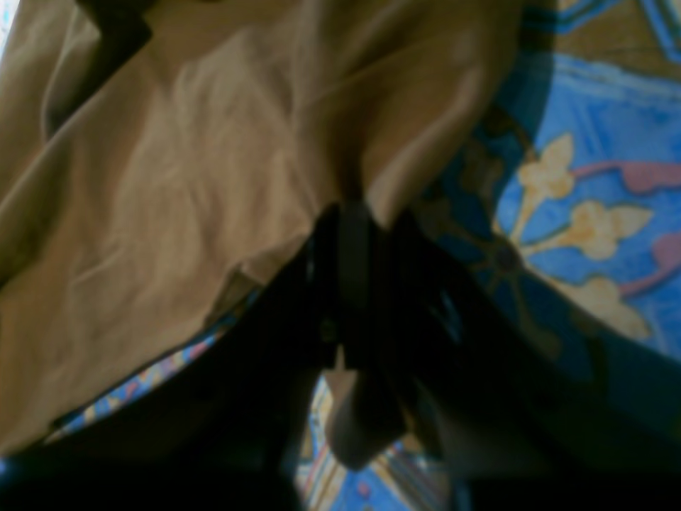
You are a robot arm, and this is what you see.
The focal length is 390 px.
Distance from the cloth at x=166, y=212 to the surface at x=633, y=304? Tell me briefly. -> Approximately 17 centimeters.
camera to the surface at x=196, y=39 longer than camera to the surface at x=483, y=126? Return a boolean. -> True
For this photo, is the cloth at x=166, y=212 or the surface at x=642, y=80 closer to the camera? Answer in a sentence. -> I'd say the surface at x=642, y=80.
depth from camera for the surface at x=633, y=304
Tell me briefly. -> 9 centimeters or so.
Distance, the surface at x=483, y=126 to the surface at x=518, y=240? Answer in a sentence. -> My estimate is 3 centimeters.
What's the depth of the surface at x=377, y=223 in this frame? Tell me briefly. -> Maybe 10 centimeters.
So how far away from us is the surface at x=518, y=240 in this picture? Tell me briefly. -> Maybe 10 centimeters.
